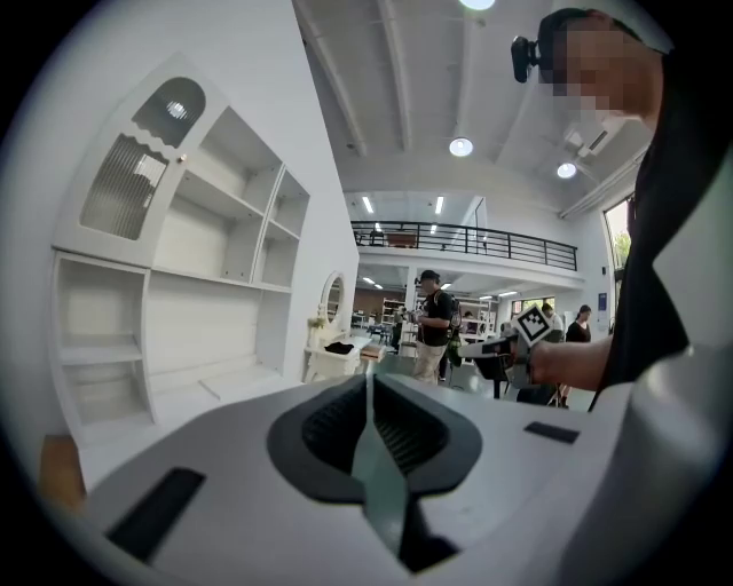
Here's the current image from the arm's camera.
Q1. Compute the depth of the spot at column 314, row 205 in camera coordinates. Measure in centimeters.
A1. Close to 140.3 centimeters.

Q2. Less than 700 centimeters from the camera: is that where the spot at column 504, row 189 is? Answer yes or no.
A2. yes

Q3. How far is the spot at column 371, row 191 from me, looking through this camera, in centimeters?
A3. Close to 486.7 centimeters.

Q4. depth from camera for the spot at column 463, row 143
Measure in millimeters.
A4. Roughly 2900 millimeters from the viewpoint.

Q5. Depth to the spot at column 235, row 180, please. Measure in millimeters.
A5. The spot at column 235, row 180 sits about 663 millimeters away.

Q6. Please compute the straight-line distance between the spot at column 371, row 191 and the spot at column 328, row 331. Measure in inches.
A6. The distance is about 184.3 inches.

